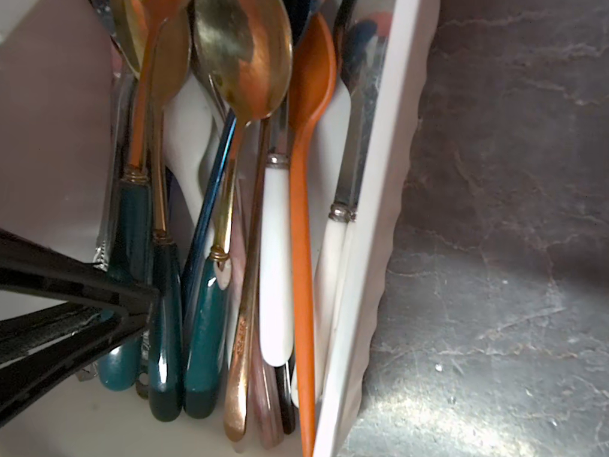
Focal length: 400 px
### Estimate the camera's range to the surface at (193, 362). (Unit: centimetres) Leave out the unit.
20.0

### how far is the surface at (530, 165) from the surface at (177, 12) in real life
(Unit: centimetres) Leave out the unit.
14.6

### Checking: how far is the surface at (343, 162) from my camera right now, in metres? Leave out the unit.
0.168

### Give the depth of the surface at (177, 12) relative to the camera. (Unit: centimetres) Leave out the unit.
17.9

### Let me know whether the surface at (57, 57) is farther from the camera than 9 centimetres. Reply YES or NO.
YES

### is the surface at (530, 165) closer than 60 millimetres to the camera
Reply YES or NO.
NO

